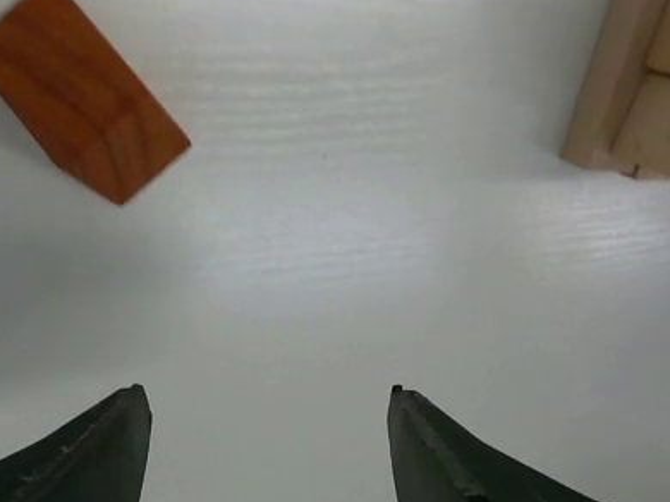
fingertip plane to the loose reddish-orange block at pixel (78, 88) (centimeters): 6.8
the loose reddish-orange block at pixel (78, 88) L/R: left
